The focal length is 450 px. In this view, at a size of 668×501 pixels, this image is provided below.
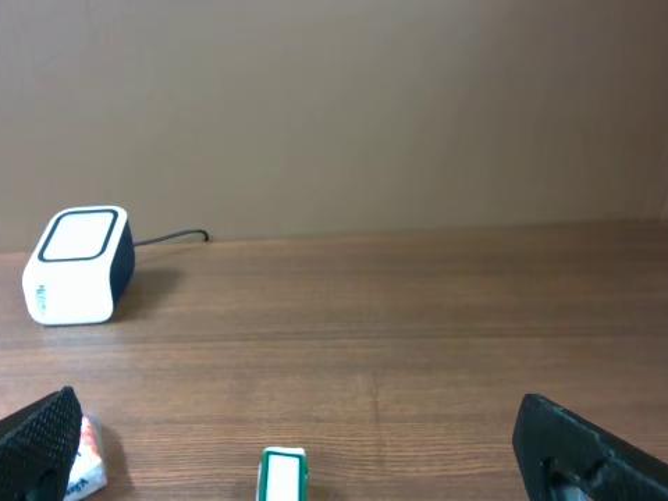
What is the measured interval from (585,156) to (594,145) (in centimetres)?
1.7

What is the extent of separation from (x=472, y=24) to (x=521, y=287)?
31.1 centimetres

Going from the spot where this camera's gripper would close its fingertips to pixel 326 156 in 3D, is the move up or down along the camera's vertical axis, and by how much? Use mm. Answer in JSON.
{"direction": "up", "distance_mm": 158}

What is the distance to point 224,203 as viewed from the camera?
614 millimetres

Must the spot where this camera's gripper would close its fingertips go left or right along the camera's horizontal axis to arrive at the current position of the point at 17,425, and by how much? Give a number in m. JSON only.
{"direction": "left", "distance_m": 0.045}

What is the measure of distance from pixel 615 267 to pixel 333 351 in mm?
361

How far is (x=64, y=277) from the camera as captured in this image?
0.430 meters

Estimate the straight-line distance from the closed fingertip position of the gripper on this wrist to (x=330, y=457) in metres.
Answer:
0.237

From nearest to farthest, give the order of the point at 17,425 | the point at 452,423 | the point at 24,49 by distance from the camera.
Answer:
the point at 17,425
the point at 452,423
the point at 24,49

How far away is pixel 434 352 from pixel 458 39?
14.72 inches

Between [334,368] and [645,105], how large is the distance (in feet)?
1.746

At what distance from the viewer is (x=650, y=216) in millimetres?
675

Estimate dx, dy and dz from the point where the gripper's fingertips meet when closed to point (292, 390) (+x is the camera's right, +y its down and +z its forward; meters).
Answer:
(-0.026, 0.079, 0.271)

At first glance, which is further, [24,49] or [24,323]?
[24,49]

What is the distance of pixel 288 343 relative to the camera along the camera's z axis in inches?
16.57

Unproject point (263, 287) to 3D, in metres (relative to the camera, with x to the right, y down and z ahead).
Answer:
(-0.082, 0.043, 0.516)

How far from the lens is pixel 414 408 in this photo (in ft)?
1.140

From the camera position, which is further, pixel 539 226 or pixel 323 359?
pixel 539 226

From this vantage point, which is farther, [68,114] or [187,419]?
[68,114]

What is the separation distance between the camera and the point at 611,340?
423mm

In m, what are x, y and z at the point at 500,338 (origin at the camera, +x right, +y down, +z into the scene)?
(0.151, 0.081, 0.424)

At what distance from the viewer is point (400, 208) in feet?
2.091

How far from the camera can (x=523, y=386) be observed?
0.370 metres

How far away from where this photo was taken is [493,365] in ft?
1.287

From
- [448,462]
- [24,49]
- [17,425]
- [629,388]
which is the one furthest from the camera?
[24,49]

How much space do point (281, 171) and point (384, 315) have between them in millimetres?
251

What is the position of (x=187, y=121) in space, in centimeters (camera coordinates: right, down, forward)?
(-18.7, -16.4, 56.0)
